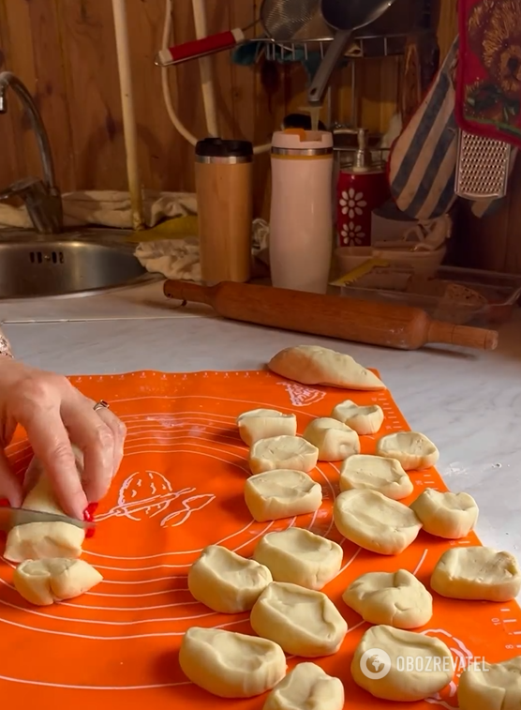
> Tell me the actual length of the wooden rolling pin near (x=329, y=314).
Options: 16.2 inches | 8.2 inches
16.2 inches
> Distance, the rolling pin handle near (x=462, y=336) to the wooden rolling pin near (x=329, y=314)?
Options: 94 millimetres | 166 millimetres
166 millimetres
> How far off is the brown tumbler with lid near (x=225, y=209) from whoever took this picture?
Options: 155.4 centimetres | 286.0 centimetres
155.4 centimetres
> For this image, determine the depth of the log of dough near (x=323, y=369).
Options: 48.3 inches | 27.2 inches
48.3 inches
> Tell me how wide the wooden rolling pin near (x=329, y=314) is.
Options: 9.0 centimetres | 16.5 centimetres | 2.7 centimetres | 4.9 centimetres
4.9 centimetres
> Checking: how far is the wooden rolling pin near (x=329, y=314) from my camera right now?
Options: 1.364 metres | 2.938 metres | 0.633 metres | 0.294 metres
1.364 metres
